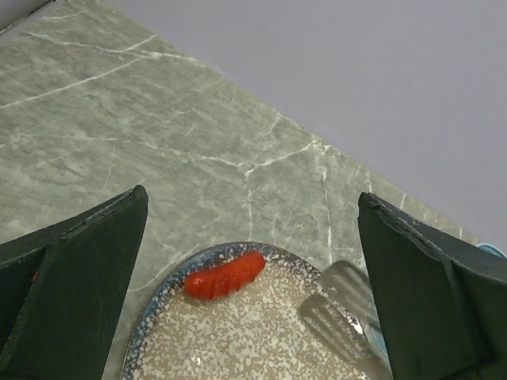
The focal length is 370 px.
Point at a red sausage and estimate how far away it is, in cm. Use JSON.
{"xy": [215, 282], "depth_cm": 34.6}
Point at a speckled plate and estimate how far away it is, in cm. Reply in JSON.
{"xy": [249, 334], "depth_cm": 36.5}
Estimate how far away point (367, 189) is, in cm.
62.8
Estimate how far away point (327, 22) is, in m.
0.51
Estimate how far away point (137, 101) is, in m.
0.47
